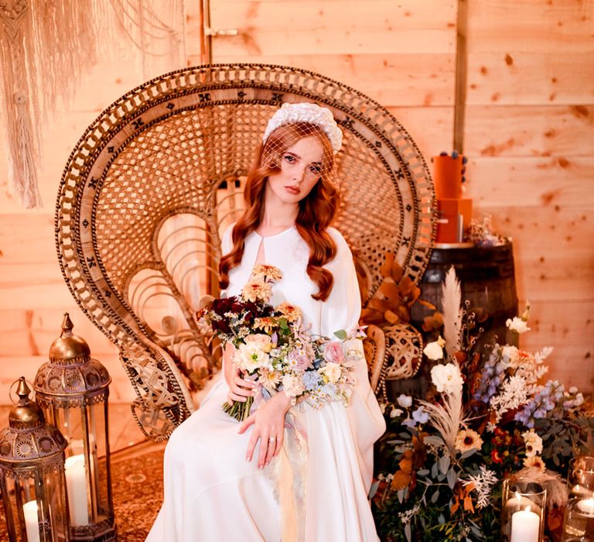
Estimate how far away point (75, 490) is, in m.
2.004
